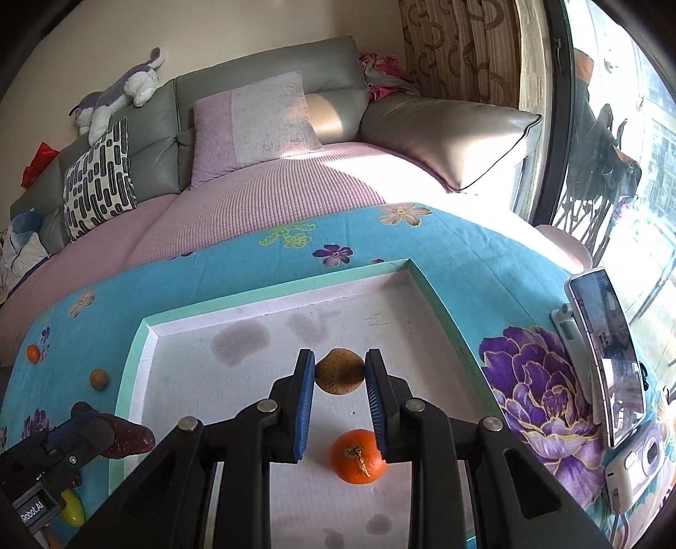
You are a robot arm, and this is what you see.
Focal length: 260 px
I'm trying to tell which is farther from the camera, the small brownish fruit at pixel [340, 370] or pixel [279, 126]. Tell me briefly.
Pixel [279, 126] is further away.
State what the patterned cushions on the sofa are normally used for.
They are normally used for resting or leaning against comfortably while sitting.
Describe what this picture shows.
A black gripper holds a round brown object above a shallow white tray containing an orange fruit, on a table with a blue floral cloth, with a sofa and a bright window behind.
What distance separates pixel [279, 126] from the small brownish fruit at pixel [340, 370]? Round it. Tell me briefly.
That's roughly 74 cm.
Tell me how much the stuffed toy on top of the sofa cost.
I can't tell what the stuffed toy cost from the photo.
